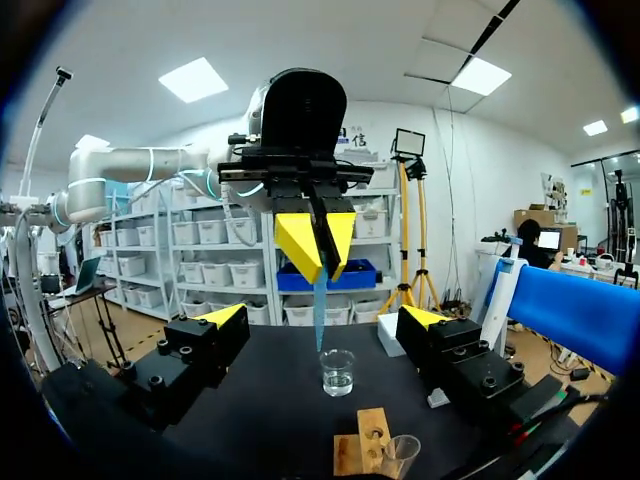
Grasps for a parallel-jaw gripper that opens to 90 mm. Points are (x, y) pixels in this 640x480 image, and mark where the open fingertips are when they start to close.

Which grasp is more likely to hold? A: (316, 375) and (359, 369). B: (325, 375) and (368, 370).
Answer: A

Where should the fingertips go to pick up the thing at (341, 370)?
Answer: [[315, 371], [359, 369]]

